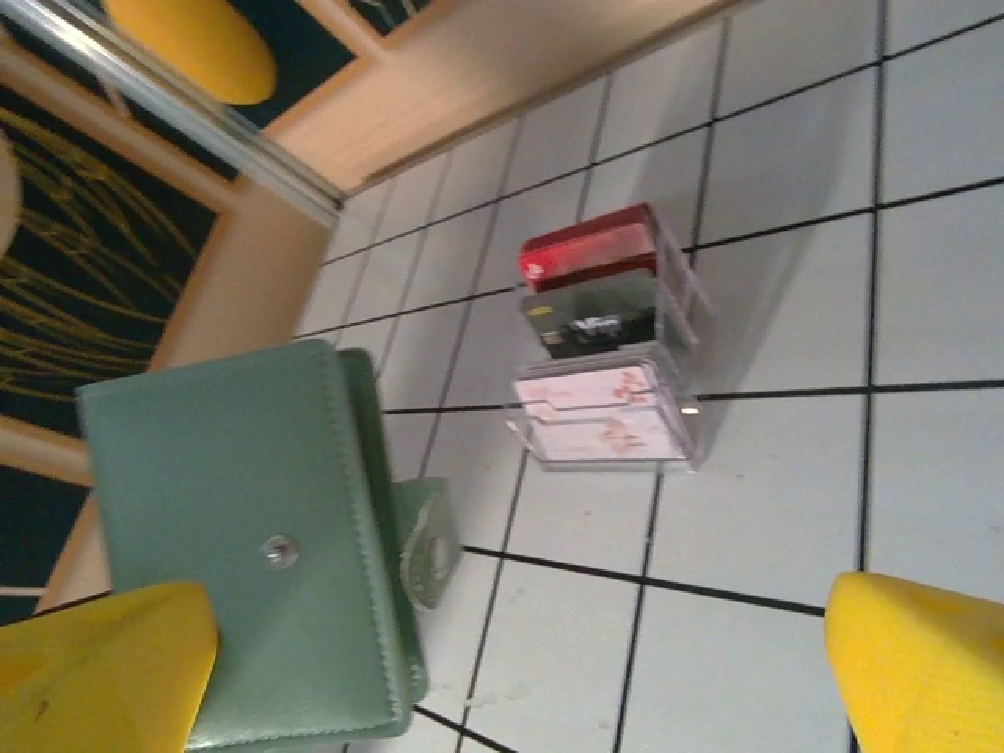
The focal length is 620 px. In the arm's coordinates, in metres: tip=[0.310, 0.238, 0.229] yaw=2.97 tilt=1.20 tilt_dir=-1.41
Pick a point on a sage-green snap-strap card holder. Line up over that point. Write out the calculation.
Sage-green snap-strap card holder: at (242, 474)
Spot straight below the gripper: (893, 728)
Gap right in the picture ≈ -0.082 m
Gap up in the picture ≈ 0.047 m
Picture right, in the arm's axes = (cos(yaw), sin(yaw)) = (cos(2.97), sin(2.97)) = (-0.985, 0.171)
Picture up, in the arm's axes = (-sin(yaw), cos(yaw)) = (-0.171, -0.985)
Move = gap right · picture right + gap up · picture up = -0.082 · (-0.985, 0.171) + 0.047 · (-0.171, -0.985) = (0.073, -0.060) m
New position = tip + move = (0.310, 0.238) + (0.073, -0.060) = (0.383, 0.178) m
Distance to move = √(0.073² + (-0.060)²) = 0.094 m
Lined up to begin with (within 0.02 m)? 0.094 ≥ 0.02, so no
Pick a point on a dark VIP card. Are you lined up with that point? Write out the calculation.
Dark VIP card: at (601, 314)
Spot straight below the gripper: (893, 728)
Gap right in the picture ≈ -0.064 m
Gap up in the picture ≈ 0.200 m
Picture right, in the arm's axes = (cos(yaw), sin(yaw)) = (cos(2.97), sin(2.97)) = (-0.985, 0.171)
Picture up, in the arm's axes = (-sin(yaw), cos(yaw)) = (-0.171, -0.985)
Move = gap right · picture right + gap up · picture up = -0.064 · (-0.985, 0.171) + 0.200 · (-0.171, -0.985) = (0.029, -0.208) m
New position = tip + move = (0.310, 0.238) + (0.029, -0.208) = (0.339, 0.030) m
Distance to move = √(0.029² + (-0.208)²) = 0.210 m
Lined up (within 0.02 m)? 0.210 ≥ 0.02, so no
